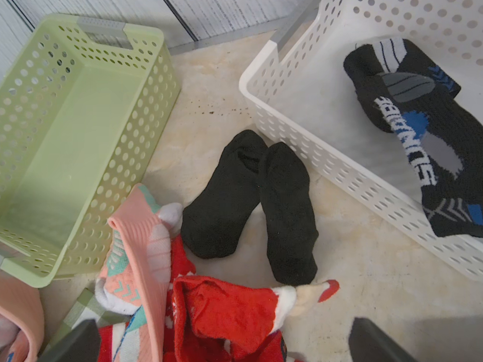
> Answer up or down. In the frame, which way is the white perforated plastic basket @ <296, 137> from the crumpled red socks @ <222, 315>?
up
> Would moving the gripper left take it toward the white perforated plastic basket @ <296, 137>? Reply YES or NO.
NO
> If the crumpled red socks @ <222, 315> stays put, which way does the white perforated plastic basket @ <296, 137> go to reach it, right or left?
left
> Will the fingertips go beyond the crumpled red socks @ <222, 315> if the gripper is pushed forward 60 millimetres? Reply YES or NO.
NO
